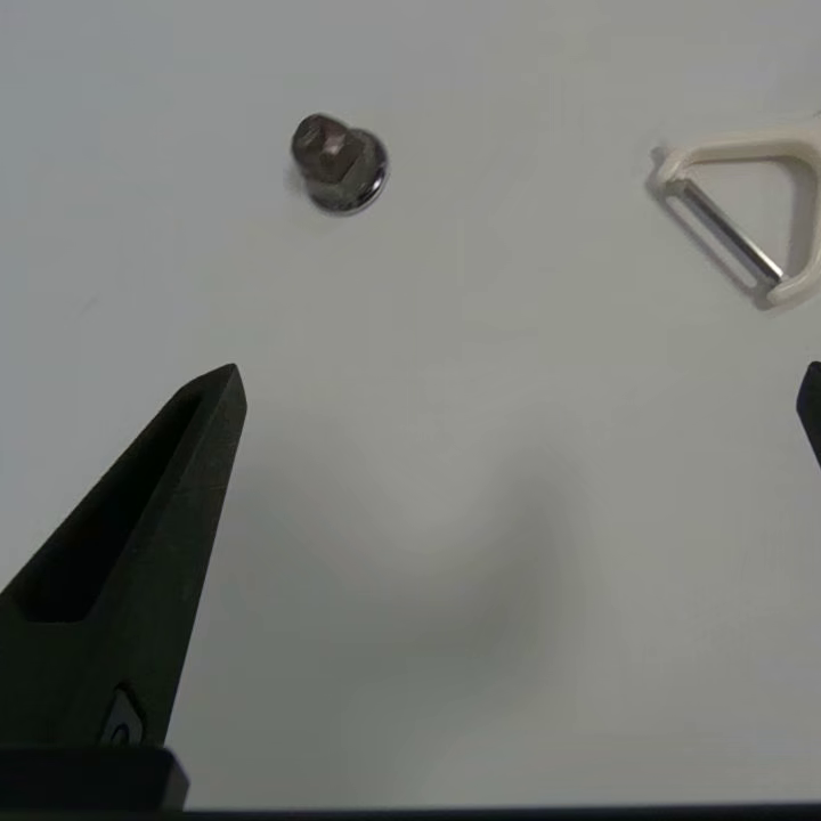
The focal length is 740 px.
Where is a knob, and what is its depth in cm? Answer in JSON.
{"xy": [339, 162], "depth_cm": 27.2}
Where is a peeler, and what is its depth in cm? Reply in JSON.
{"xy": [785, 194], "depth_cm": 24.8}
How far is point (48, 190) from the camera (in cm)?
33.5
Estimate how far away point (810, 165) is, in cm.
24.1
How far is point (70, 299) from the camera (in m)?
0.324
